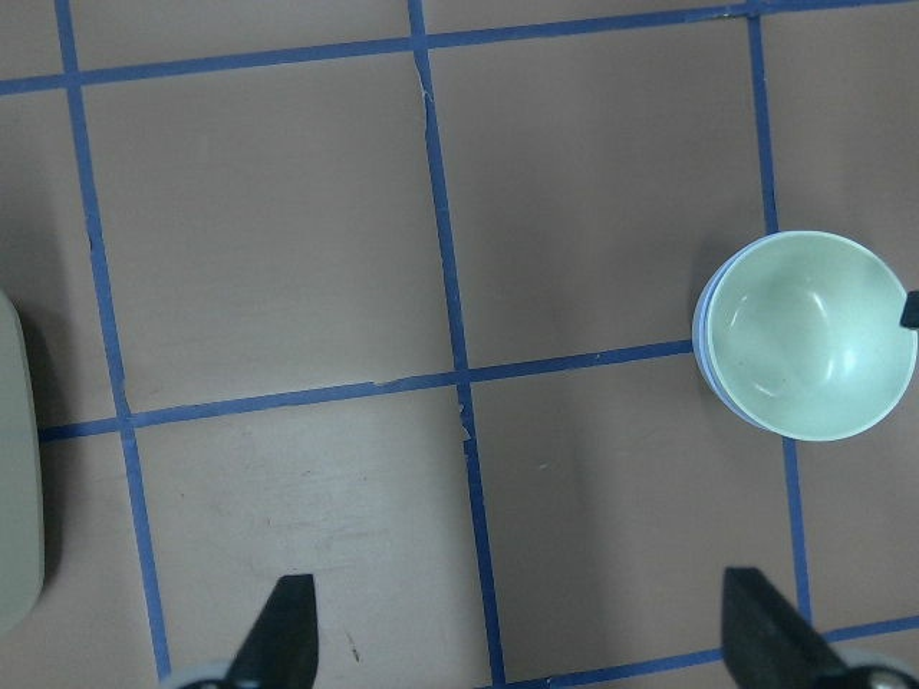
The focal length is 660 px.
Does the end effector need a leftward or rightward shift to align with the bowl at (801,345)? Right
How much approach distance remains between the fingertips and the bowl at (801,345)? 32.7 cm
